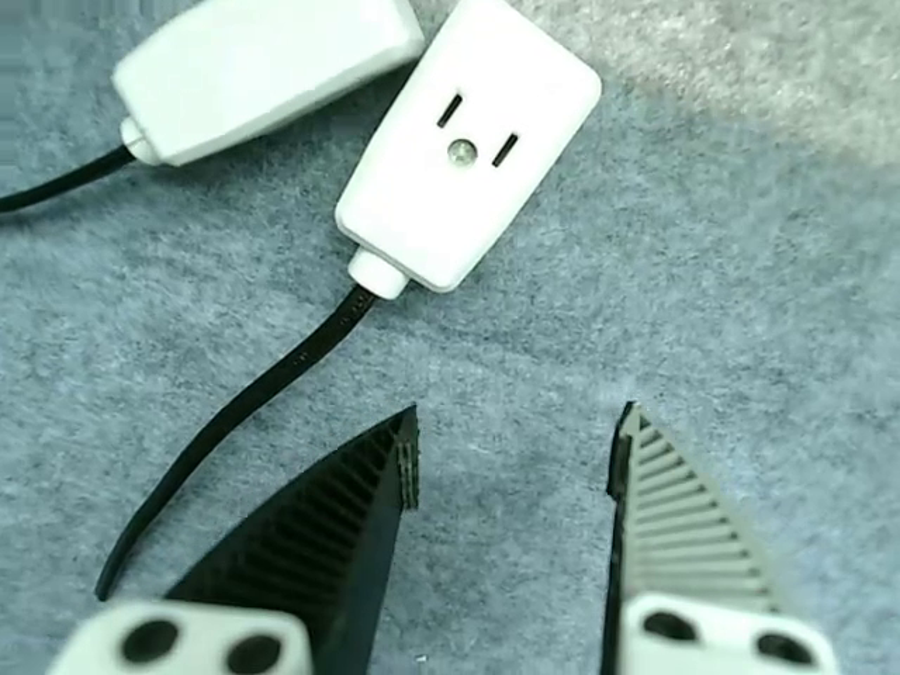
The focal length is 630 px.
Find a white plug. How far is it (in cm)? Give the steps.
Location: (495, 99)
Edges: (363, 286), (542, 32)
Apparent size = √((542 − 363)² + (286 − 32)²) = 311 px
Actual size ≈ 5.7 cm
Depth = focal length × actual size ÷ apparent size = 630 × 5.7 ÷ 311 = 11.5 cm
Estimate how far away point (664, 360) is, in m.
0.155
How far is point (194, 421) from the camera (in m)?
0.165
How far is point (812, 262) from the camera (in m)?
0.145
